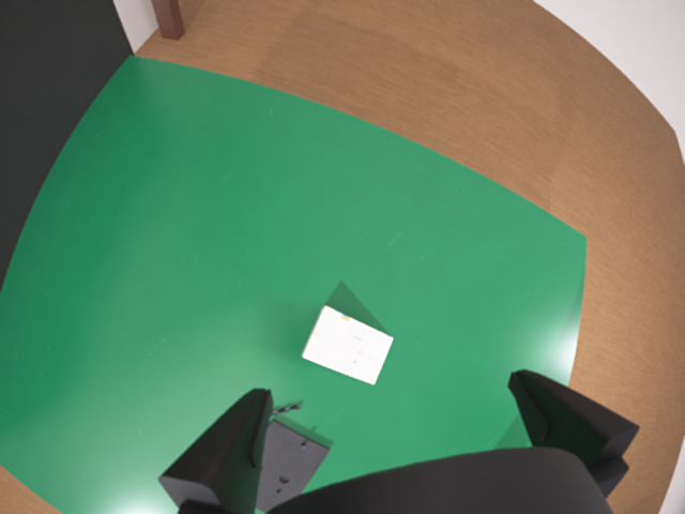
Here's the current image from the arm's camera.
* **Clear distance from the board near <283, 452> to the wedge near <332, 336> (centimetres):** 11
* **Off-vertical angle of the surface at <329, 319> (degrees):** 74
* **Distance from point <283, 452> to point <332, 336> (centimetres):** 19
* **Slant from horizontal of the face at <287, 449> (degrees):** 0
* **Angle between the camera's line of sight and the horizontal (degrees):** 74
